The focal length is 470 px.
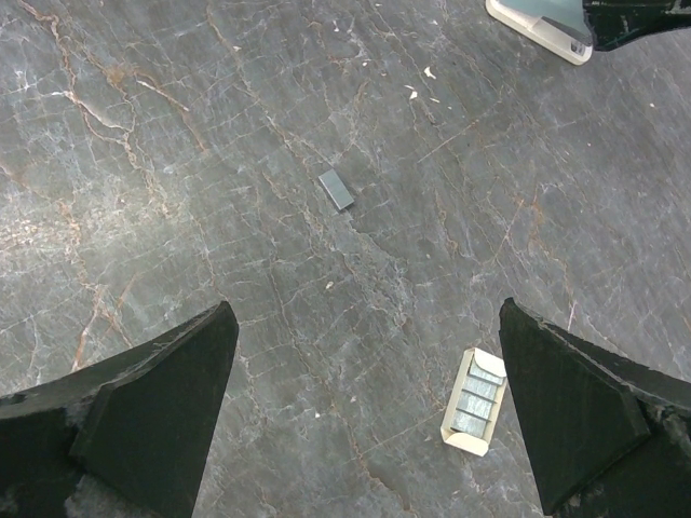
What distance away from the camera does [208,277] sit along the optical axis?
0.281m

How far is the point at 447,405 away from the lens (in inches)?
12.13

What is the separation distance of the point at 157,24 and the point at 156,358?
275mm

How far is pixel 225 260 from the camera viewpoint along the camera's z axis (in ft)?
0.935

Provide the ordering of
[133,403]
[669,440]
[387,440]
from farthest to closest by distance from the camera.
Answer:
[387,440] > [133,403] > [669,440]

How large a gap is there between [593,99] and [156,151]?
35.9 cm

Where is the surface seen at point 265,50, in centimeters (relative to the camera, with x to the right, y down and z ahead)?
(-5.4, -14.1, 31.8)

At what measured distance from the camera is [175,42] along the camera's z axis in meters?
0.302

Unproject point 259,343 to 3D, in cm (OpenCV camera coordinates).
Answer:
(-5.1, 5.1, 28.2)

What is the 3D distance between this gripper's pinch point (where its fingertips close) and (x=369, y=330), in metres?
0.156

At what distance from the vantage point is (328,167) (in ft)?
1.035

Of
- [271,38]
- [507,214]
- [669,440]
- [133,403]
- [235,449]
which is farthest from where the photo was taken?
[507,214]

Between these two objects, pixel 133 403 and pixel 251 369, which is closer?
pixel 133 403

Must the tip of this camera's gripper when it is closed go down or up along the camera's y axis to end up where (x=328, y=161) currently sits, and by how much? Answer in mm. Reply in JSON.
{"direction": "up", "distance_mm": 83}

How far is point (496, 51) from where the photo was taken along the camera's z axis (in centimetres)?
37.6

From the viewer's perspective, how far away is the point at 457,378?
0.311m

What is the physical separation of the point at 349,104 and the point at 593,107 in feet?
0.744

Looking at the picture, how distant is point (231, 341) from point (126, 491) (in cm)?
6.4

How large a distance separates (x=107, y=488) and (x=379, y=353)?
23.1 centimetres

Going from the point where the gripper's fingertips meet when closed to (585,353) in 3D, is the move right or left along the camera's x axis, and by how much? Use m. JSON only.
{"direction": "right", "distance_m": 0.044}

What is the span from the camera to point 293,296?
0.293m

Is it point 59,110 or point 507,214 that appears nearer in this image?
point 59,110

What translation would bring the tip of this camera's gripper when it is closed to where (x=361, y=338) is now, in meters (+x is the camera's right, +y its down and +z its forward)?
(0.004, 0.034, 0.150)

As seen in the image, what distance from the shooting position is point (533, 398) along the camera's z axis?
0.381ft

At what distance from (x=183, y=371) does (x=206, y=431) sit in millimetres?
24

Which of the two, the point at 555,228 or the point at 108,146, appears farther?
the point at 555,228

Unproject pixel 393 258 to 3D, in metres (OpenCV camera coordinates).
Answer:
(0.033, 0.000, 0.316)
